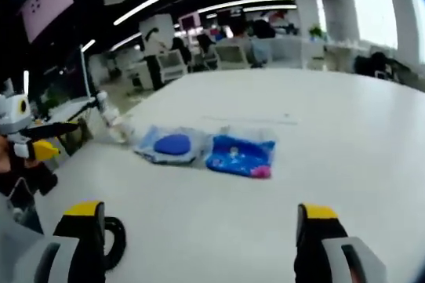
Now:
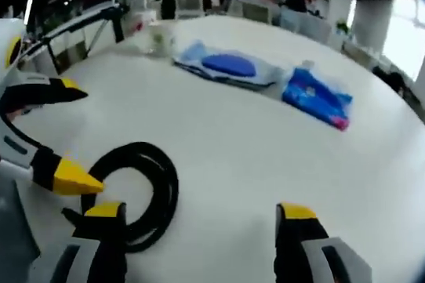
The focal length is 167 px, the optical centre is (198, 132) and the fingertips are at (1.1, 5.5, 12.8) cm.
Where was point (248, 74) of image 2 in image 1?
[183, 151]
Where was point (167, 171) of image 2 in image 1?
[120, 229]
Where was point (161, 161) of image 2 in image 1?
[119, 225]
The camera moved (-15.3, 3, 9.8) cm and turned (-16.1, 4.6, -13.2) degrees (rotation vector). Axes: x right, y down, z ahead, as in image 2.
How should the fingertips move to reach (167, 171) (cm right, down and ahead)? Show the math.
Same point in image 1: (120, 229)
Lens distortion: too large to triangulate
Depth by eye ≈ 15.4 cm
Right of the camera = (x - centre x) * depth / focal length = (167 - 198) * 15.4 / 167 = -2.9 cm
Down from the camera = (y - centre y) * depth / focal length = (171 - 132) * 15.4 / 167 = 3.6 cm
From the fingertips = (right, down, depth) - fingertips = (-2.9, 3.6, 15.4) - (1.1, 5.5, 12.8) = (-4.0, -1.9, 2.6) cm
Between the fingers? no
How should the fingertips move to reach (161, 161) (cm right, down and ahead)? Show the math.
Same point in image 1: (119, 225)
Lens distortion: too large to triangulate
Depth by eye ≈ 16.2 cm
Right of the camera ≈ -3.7 cm
Down from the camera ≈ 3.0 cm
From the fingertips = (right, down, depth) - fingertips = (-3.7, 3.0, 16.2) - (1.1, 5.5, 12.8) = (-4.8, -2.5, 3.4) cm
Between the fingers? no
